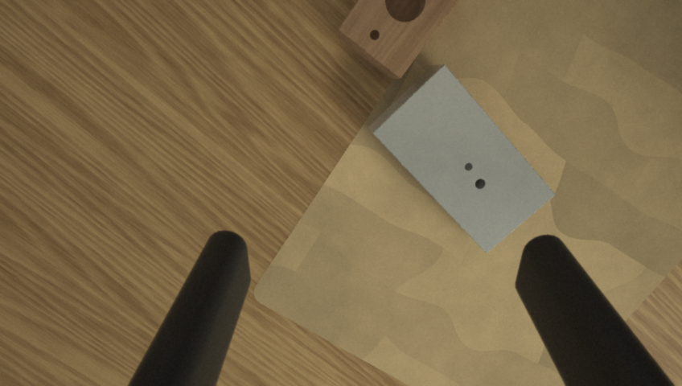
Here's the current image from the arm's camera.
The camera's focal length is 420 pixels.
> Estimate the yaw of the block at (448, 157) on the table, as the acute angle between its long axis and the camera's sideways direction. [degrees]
46 degrees
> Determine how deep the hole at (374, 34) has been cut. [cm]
0.5 cm
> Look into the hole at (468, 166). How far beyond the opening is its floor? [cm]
0.4 cm
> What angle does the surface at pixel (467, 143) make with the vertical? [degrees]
90 degrees
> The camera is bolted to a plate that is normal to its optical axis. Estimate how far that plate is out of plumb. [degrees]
75 degrees
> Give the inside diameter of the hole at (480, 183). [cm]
0.7 cm
